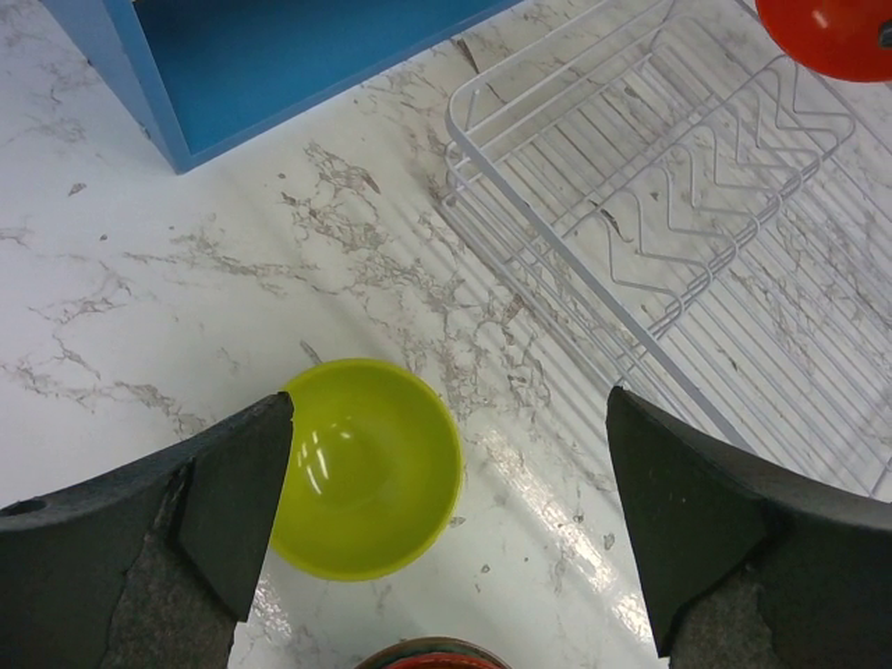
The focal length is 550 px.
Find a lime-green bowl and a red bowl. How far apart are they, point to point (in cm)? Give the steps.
Lime-green bowl: pixel (372, 480), depth: about 32.3 cm
Red bowl: pixel (831, 35), depth: about 31.7 cm
Offset across the image: about 37.6 cm
Depth offset = 32.3 - 31.7 = 0.6 cm
Straight-line distance = sqrt(offset across the image^2 + depth offset^2) = sqrt(37.6^2 + 0.6^2) = 37.6 cm
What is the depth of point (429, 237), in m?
0.390
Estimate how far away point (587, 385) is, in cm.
38.6
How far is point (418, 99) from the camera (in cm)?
42.2
